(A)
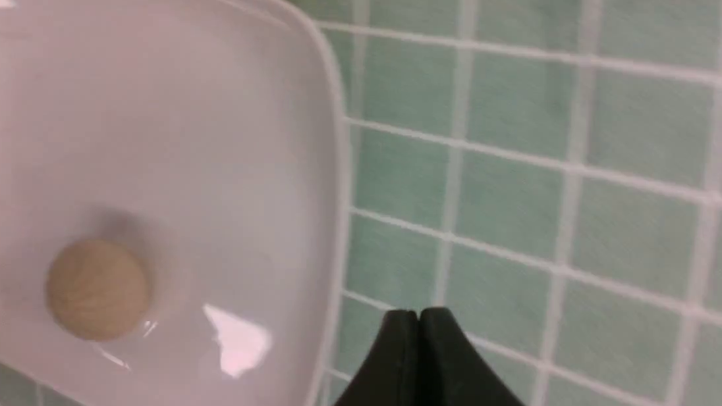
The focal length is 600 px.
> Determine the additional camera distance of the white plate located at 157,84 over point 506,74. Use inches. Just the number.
2.8
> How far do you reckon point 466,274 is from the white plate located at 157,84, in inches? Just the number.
7.5
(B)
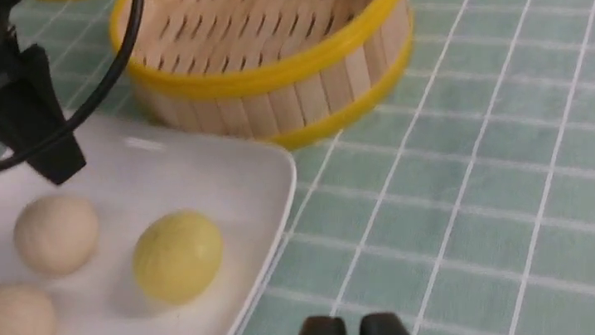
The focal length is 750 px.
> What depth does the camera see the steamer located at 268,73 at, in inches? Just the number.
19.0
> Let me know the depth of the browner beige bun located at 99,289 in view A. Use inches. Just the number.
12.4
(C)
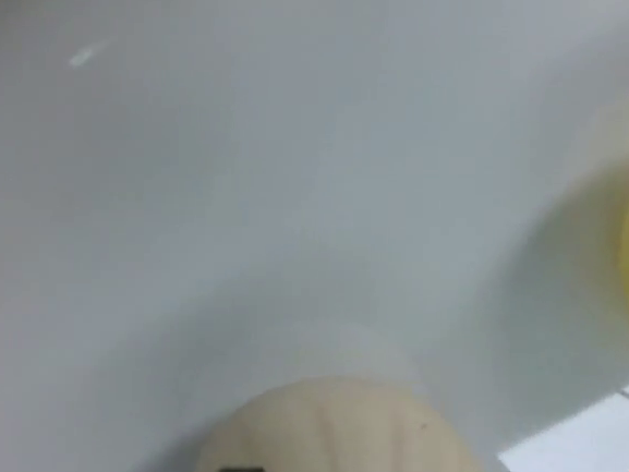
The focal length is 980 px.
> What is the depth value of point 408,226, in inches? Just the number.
6.8
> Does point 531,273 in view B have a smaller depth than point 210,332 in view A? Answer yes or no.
no
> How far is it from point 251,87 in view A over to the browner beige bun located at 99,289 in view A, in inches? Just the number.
5.1
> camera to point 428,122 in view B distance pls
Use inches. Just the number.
20.3
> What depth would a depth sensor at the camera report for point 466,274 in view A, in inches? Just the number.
10.5
